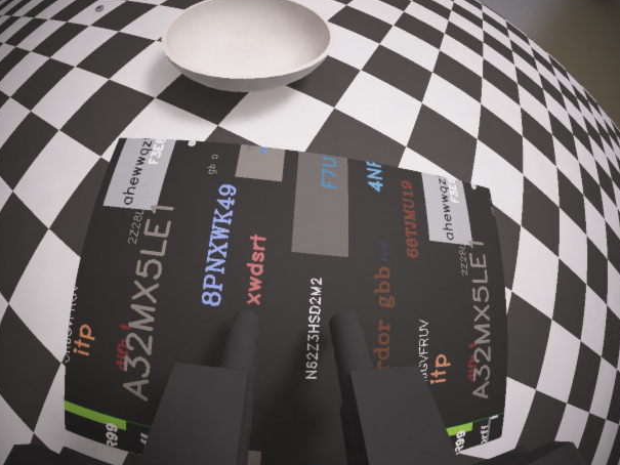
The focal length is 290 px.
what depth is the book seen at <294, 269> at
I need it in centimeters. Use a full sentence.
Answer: The book seen at <294, 269> has a depth from the camera of 13.9 cm.
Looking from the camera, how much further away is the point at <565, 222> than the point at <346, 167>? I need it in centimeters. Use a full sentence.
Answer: Behind the point at <346, 167>, at a greater camera distance, sits the point at <565, 222>, by 4.6 cm.
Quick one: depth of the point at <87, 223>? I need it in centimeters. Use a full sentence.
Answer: Along the camera's viewing axis, the point at <87, 223> is 13.7 cm out.
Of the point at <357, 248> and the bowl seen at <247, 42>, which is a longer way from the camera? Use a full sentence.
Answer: Ranking the point at <357, 248> and the bowl seen at <247, 42> by depth, the farther comes out as the bowl seen at <247, 42>.
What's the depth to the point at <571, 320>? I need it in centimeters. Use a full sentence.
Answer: The point at <571, 320> lies at roughly 17.6 cm from the camera.
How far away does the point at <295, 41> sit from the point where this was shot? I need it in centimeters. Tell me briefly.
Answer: The point at <295, 41> is at a depth of 20.2 cm.
